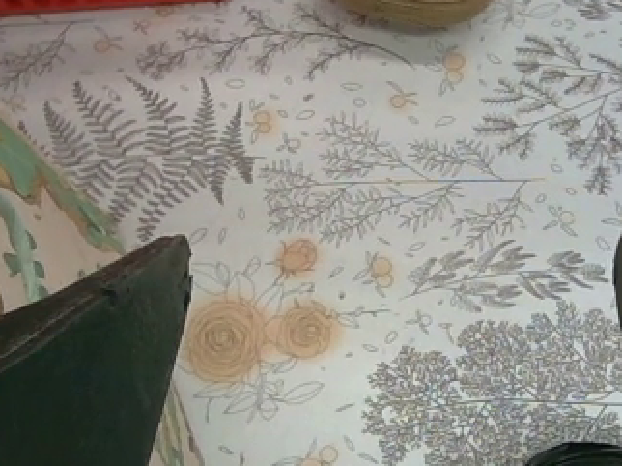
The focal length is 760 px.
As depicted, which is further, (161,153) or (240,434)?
(161,153)

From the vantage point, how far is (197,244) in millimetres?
419

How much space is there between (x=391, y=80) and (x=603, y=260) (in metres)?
0.16

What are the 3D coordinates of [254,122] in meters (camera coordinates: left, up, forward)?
(0.032, 0.063, 0.436)

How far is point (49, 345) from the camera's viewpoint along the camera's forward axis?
9.9 cm

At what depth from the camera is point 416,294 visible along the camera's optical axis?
40.4cm

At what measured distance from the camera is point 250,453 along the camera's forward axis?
15.36 inches

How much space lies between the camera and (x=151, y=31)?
0.46m

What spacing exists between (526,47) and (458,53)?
4.2cm

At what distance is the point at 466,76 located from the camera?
43.5 cm

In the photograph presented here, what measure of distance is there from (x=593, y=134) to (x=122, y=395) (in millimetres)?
363

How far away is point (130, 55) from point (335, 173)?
5.55 inches

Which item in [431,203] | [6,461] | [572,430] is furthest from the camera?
[431,203]

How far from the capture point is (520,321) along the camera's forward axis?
1.300 ft

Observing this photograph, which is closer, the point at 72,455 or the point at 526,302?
the point at 72,455

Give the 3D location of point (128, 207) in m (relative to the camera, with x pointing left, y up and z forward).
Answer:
(0.098, 0.015, 0.427)

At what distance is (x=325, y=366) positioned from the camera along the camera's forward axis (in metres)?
0.40

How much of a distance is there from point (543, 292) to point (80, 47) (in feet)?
0.98

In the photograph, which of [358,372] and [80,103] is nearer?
[358,372]

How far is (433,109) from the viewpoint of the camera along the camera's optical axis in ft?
1.41

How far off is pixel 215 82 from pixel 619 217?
0.796ft

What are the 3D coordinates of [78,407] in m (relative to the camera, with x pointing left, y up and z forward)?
(0.030, -0.023, 0.107)

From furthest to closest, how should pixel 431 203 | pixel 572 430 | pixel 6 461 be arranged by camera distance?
pixel 431 203, pixel 572 430, pixel 6 461
